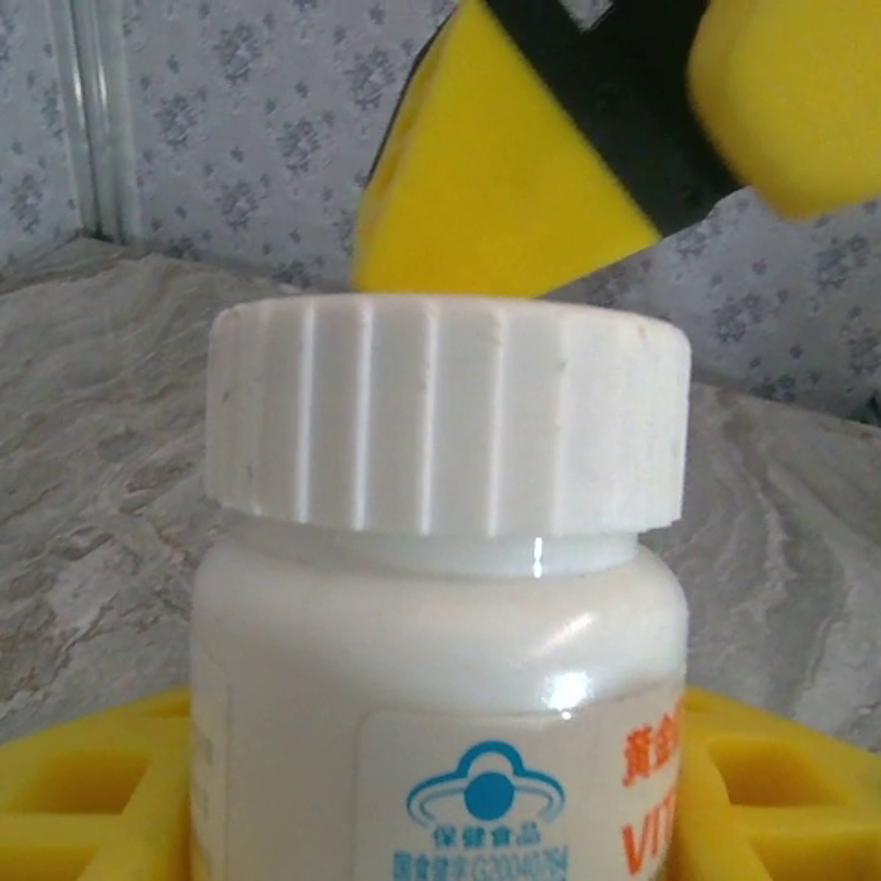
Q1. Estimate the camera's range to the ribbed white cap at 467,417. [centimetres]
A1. approximately 4.6 cm

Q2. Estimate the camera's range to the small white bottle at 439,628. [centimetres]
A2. approximately 4.6 cm

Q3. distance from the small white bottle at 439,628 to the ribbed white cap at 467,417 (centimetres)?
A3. approximately 1.4 cm

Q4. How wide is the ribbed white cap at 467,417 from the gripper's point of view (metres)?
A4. approximately 0.015 m

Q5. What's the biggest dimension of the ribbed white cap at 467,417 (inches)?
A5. approximately 1.5 in

